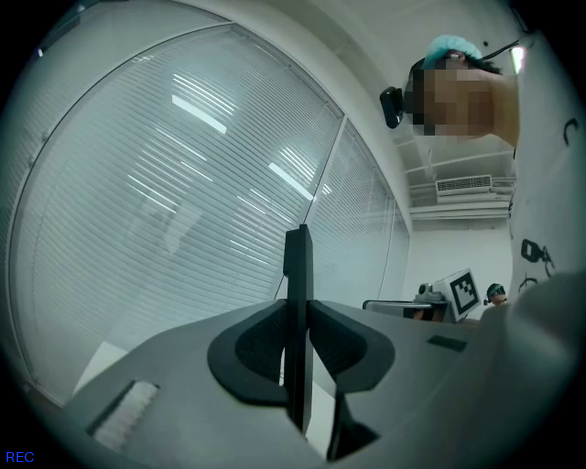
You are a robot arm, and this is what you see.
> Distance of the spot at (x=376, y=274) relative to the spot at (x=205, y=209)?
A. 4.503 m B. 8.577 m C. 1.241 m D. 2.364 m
C
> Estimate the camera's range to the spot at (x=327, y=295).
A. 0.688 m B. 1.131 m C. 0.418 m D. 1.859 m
A
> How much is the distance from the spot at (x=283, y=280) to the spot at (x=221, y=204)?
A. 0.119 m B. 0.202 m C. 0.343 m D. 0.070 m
C
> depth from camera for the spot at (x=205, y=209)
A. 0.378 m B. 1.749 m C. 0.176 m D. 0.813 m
A
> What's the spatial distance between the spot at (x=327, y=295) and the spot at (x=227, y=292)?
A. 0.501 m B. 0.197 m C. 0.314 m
A
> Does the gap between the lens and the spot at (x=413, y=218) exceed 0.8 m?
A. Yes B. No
A
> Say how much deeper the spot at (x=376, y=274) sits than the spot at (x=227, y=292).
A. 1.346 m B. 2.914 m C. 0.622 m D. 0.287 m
C
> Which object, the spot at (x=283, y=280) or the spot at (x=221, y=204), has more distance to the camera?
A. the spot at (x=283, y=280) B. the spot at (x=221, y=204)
A
